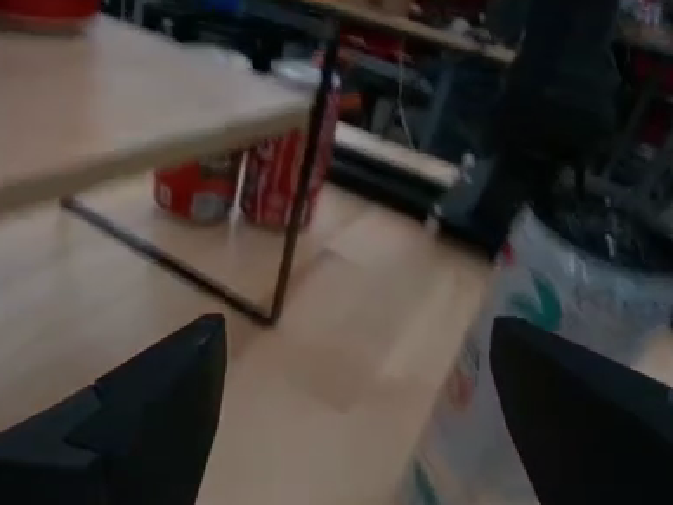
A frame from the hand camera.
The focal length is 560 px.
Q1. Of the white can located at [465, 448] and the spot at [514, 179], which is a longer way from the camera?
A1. The spot at [514, 179] is further.

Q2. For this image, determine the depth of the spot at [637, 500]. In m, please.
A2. Close to 0.069 metres.

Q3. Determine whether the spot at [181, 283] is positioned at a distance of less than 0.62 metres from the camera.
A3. yep

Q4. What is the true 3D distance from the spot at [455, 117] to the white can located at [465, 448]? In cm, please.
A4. About 284.7 centimetres, straight-line.

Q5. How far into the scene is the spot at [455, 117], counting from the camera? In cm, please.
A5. About 290.3 centimetres.

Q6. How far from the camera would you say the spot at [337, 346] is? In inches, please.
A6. About 13.8 inches from the camera.

